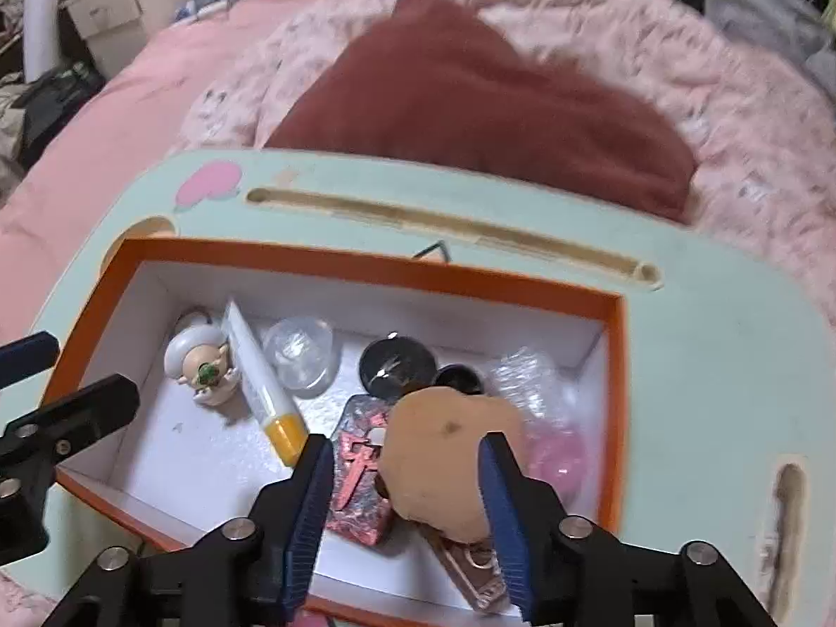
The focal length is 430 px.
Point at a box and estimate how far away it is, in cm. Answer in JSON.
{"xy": [371, 271], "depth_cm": 18.5}
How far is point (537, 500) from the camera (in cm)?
8.5
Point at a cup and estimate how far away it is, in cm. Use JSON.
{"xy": [304, 352], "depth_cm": 22.2}
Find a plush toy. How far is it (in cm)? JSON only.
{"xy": [447, 460], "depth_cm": 13.7}
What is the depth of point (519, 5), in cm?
63.3
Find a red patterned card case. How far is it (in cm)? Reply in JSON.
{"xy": [355, 489], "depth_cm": 16.4}
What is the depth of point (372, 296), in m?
0.197
